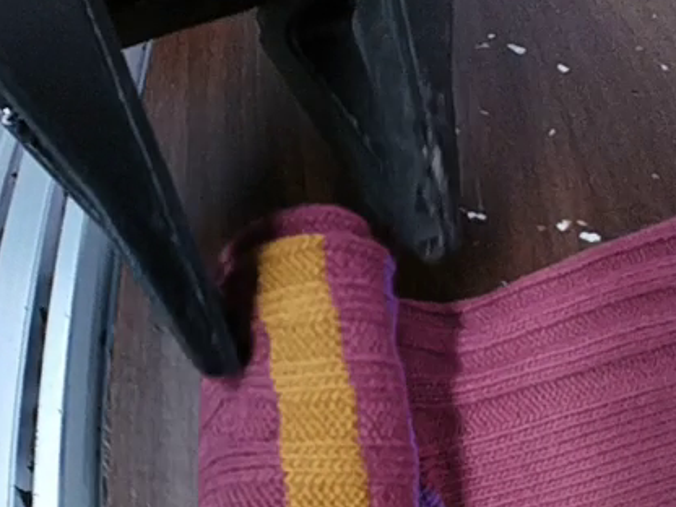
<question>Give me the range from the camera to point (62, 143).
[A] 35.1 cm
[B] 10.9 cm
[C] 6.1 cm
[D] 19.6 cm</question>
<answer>[C] 6.1 cm</answer>
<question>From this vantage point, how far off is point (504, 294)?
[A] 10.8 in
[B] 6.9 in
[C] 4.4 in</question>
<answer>[C] 4.4 in</answer>
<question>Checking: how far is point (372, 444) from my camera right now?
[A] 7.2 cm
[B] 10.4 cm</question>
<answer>[A] 7.2 cm</answer>
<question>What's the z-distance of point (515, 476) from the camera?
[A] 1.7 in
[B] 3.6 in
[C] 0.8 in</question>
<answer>[B] 3.6 in</answer>
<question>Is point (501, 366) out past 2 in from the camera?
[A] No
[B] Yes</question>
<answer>[B] Yes</answer>
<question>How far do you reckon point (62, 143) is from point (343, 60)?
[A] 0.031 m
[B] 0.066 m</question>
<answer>[B] 0.066 m</answer>
